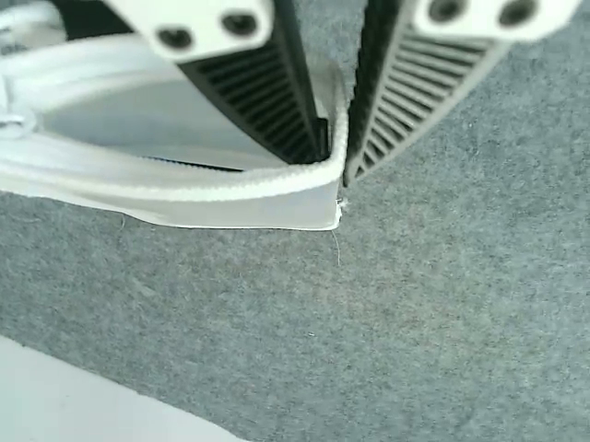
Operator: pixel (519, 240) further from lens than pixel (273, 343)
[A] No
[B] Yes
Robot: A
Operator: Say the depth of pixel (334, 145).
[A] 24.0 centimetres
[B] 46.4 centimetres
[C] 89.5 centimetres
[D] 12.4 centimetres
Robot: D
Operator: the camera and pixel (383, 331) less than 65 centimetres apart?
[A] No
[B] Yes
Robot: B
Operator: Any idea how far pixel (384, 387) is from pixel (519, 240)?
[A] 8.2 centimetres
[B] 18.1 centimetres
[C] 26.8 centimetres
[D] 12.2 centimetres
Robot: B
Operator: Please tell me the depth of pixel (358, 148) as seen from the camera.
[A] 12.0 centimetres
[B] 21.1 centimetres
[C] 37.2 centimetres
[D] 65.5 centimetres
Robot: A
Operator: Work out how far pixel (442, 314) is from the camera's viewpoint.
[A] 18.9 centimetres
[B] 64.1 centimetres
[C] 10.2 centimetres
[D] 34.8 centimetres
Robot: D
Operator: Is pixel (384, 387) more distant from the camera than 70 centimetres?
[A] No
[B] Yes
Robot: A
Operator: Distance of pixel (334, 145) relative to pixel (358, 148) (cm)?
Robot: 0.8 centimetres
